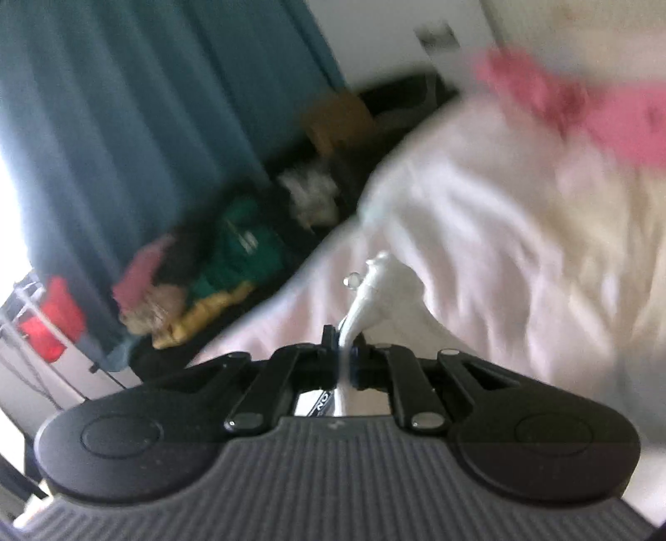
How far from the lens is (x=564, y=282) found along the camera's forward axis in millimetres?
231

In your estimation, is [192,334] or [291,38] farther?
[291,38]

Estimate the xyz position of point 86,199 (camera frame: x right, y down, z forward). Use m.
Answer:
(-1.041, -0.281, 0.934)

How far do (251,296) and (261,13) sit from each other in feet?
5.069

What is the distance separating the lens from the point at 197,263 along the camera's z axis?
1063mm

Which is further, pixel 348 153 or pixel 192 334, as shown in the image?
pixel 348 153

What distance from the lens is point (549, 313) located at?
0.735ft

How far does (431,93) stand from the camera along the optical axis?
123.4 centimetres

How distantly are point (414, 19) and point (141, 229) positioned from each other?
159.2 centimetres

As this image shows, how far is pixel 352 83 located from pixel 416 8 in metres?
0.661

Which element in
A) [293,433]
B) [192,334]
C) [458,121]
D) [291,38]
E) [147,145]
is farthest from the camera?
[291,38]

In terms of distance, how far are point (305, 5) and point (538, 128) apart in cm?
177.3

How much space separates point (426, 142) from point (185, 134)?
3.717ft

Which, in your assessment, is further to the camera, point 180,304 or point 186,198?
point 186,198

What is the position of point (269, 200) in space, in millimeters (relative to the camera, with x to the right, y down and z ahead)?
(-265, -262, 1161)

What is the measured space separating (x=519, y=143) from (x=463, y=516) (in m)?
0.488

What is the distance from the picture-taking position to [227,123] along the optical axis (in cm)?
125.5

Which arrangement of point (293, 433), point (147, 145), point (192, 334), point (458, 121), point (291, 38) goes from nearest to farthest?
point (293, 433) → point (458, 121) → point (192, 334) → point (147, 145) → point (291, 38)

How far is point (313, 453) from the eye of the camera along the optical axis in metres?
0.049

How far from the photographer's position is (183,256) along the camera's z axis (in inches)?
42.29

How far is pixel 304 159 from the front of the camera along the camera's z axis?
1.513 metres

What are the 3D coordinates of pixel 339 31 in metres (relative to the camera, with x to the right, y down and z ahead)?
(0.006, -1.365, 1.400)

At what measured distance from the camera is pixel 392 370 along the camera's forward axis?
0.081m
